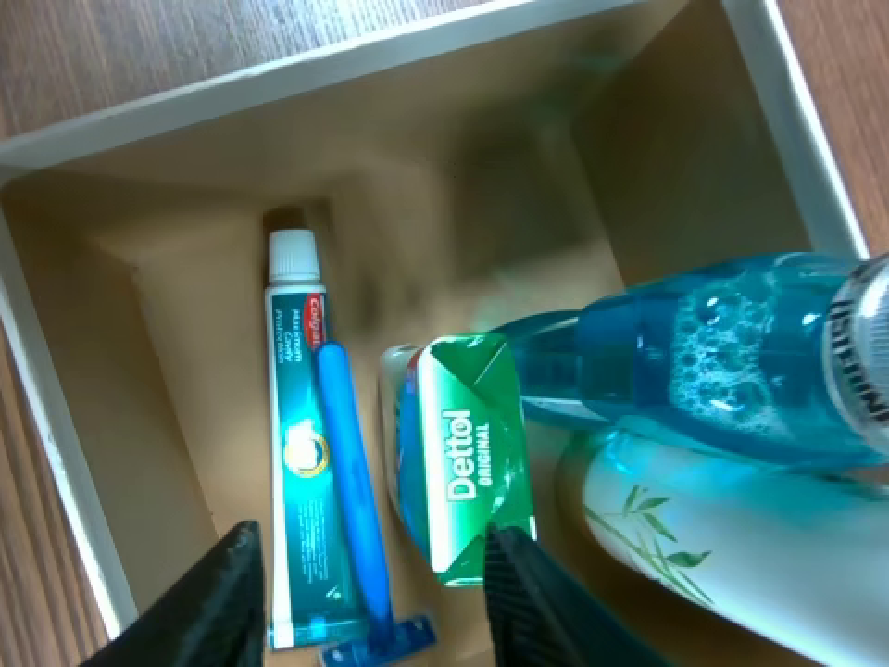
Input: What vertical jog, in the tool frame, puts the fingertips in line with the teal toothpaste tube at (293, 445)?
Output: down 5.0cm
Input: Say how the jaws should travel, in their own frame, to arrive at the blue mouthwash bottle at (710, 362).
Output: right 5.4cm; up 2.5cm; forward 1.8cm
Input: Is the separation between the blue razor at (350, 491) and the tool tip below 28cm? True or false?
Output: true
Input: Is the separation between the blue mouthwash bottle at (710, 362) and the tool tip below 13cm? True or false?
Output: true
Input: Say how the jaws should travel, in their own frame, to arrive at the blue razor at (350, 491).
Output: left 1.4cm; down 6.5cm; forward 9.4cm
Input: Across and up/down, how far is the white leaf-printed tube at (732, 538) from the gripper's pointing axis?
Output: right 7.3cm; down 2.2cm
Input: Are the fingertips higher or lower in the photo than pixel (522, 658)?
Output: higher
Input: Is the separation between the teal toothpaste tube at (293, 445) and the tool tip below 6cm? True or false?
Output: false
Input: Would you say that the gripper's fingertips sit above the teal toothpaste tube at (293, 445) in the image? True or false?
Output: false
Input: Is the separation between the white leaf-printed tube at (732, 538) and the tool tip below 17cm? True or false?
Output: true
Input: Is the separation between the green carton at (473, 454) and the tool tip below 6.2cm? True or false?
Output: true
